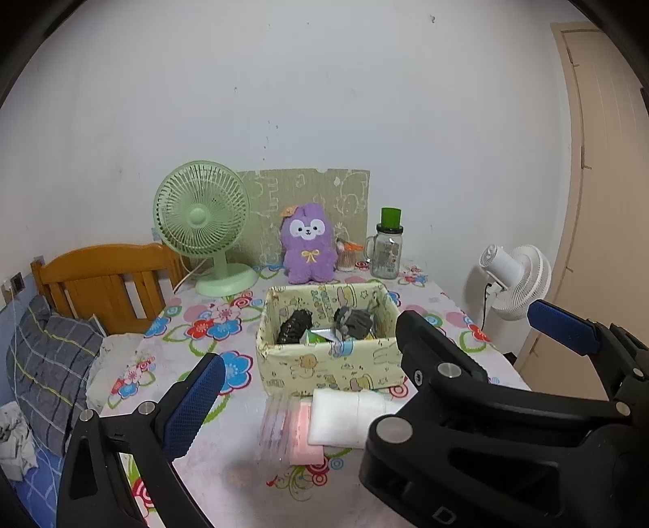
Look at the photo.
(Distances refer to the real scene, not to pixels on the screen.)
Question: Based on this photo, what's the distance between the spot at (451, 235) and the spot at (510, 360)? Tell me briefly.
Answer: Around 103.3 cm, point to point.

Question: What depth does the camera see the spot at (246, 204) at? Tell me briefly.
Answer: Depth: 48.8 cm.

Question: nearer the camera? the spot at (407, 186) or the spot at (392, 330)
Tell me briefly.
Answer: Going with the spot at (392, 330).

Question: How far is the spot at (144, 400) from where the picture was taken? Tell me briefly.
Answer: 27.9 cm or so.

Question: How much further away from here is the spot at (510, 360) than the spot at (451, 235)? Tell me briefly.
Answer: Close to 39.7 cm.

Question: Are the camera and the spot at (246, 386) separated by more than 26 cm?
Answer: Yep.

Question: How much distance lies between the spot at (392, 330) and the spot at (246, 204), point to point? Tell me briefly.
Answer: I'd say 37.8 cm.

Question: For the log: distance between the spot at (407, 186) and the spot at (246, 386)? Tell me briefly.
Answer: ~68.5 cm

